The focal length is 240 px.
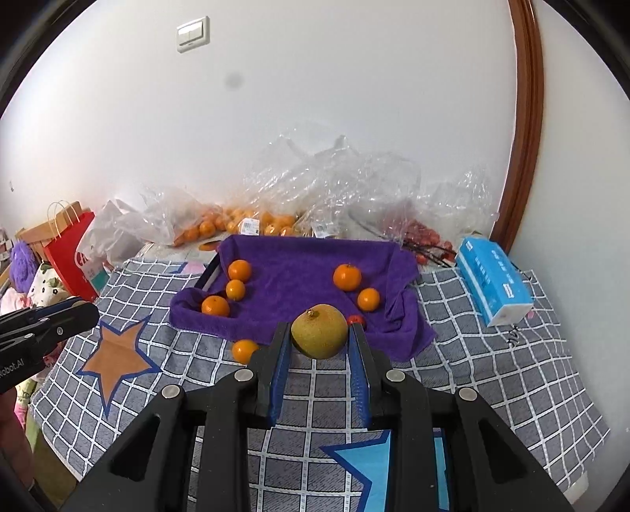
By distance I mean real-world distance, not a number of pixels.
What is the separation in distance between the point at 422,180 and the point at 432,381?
43.9cm

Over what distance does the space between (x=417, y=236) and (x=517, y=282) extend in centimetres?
21.9

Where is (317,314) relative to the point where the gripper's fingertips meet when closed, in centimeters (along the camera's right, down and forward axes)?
(-0.2, -1.5, -1.9)

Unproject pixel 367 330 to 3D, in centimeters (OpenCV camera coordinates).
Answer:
(6.4, 8.3, 31.5)

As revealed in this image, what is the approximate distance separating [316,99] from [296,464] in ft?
1.95

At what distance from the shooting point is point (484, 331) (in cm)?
29.4

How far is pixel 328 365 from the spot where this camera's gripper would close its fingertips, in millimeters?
174

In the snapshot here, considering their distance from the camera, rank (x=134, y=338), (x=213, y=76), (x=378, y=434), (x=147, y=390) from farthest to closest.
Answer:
1. (x=213, y=76)
2. (x=134, y=338)
3. (x=147, y=390)
4. (x=378, y=434)

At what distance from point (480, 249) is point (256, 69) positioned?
1.853 ft

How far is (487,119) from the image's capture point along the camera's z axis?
1.263 ft

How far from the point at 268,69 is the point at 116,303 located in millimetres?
573

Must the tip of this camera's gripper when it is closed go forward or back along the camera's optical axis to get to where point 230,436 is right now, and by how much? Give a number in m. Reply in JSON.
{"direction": "back", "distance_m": 0.082}

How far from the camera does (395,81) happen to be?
14.83 inches

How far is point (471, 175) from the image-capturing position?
0.41m

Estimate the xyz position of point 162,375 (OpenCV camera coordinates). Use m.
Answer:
(-0.212, 0.145, 0.254)

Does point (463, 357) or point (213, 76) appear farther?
point (213, 76)

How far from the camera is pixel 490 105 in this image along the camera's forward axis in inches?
14.22

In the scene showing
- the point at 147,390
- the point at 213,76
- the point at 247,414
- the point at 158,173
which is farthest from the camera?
the point at 158,173

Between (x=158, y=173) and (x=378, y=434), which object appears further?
(x=158, y=173)

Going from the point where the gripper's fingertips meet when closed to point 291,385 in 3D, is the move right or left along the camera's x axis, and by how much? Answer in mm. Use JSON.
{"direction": "left", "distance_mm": 34}

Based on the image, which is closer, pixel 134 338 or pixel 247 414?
pixel 247 414

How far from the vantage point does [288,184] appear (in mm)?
483

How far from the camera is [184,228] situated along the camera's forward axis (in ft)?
1.49

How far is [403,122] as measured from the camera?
1.416 ft

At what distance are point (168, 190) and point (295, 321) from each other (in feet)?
1.52

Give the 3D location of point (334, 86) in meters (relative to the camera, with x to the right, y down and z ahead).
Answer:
(0.032, -0.376, 0.400)

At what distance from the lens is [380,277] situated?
1.310ft
